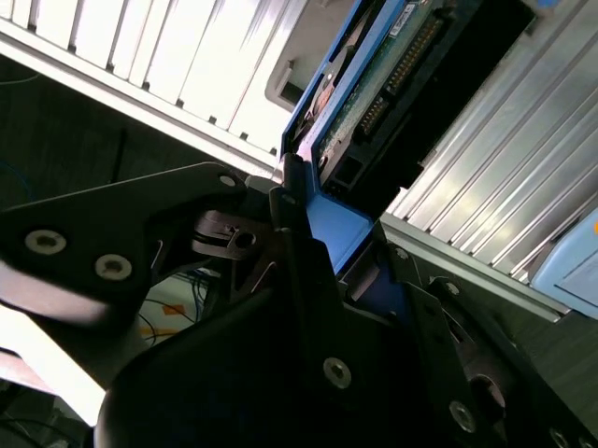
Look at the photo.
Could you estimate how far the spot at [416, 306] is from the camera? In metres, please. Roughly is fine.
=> 0.09 m.
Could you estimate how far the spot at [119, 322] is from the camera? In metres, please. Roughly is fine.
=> 0.07 m.
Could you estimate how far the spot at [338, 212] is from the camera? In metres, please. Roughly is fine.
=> 0.13 m.
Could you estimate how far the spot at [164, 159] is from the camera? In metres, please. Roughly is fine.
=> 1.30 m.
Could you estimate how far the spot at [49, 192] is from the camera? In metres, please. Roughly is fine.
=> 1.38 m.
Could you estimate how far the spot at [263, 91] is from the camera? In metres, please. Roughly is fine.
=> 0.41 m.
